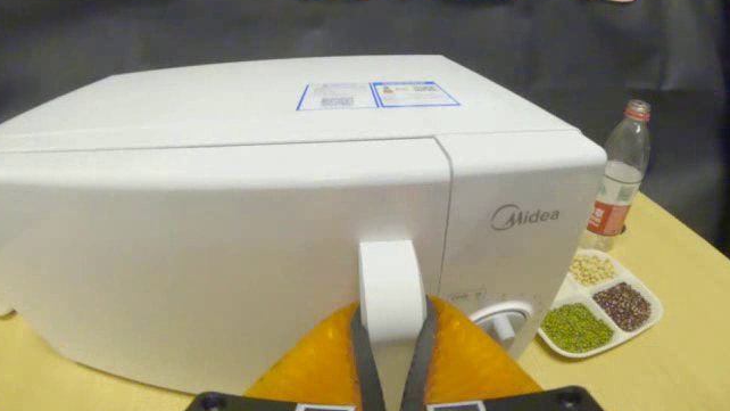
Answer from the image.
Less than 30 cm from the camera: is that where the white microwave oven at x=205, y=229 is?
yes
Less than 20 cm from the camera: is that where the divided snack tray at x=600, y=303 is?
no
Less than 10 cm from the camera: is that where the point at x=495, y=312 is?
no
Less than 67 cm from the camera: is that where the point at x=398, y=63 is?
yes
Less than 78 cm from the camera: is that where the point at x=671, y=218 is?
yes
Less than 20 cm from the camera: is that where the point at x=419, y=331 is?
yes
